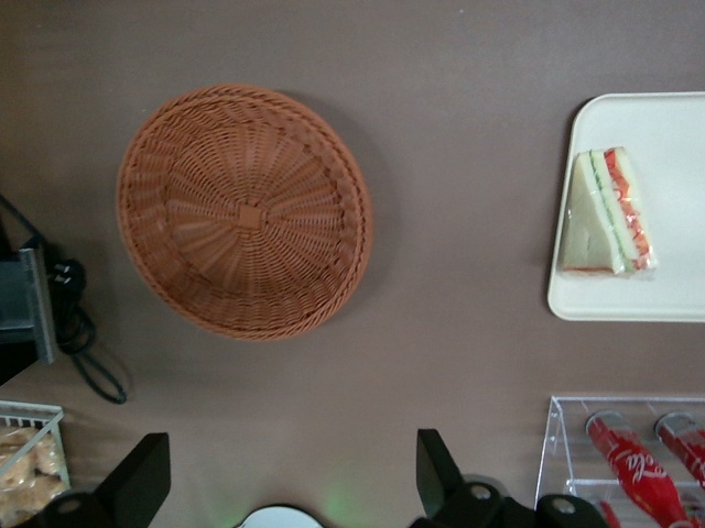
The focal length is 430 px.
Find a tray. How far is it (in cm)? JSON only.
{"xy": [672, 132], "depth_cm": 46.0}
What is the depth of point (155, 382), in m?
0.634
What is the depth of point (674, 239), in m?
0.501
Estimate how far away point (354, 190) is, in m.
0.450
